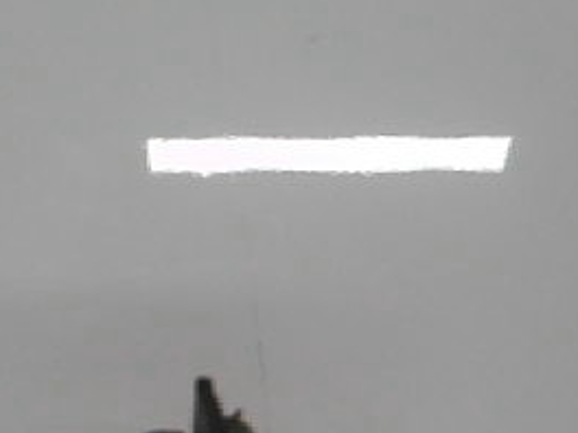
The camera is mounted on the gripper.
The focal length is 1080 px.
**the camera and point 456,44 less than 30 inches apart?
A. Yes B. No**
A

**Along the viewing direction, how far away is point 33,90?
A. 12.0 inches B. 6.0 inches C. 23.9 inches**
A

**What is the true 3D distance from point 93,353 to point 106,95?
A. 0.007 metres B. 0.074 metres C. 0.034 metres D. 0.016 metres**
B

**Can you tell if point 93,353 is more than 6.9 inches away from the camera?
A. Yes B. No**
A

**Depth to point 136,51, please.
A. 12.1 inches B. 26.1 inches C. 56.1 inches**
A

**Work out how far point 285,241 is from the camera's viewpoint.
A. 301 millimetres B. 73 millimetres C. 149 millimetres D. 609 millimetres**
A

